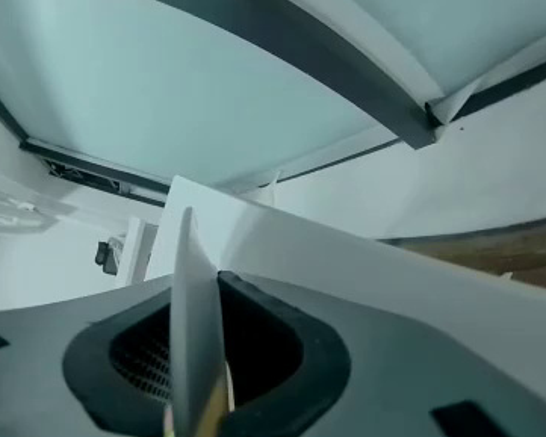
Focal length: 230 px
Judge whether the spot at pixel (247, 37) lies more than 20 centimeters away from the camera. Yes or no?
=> yes
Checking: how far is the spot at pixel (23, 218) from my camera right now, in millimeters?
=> 1592 millimeters
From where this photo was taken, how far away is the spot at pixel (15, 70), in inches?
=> 15.0 inches
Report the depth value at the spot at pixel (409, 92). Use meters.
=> 0.522 meters
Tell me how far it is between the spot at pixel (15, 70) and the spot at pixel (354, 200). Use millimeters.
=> 1379 millimeters
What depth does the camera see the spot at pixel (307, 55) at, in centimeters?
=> 35.2 centimeters
